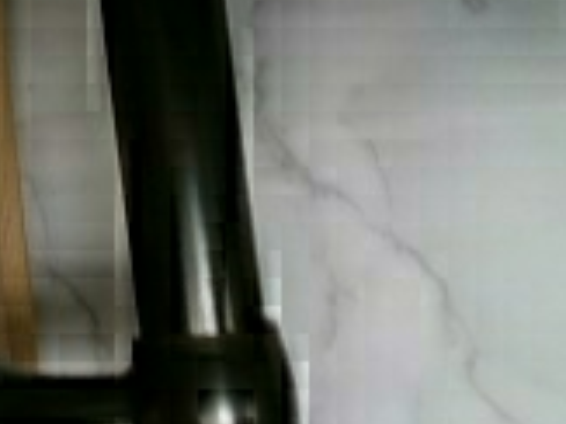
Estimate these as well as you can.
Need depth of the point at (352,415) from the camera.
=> 10.4 in
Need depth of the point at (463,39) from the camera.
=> 10.3 in
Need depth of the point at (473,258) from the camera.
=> 10.4 in
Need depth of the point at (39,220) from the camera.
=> 10.4 in
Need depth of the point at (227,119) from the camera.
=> 6.9 in
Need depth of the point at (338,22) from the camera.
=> 10.3 in
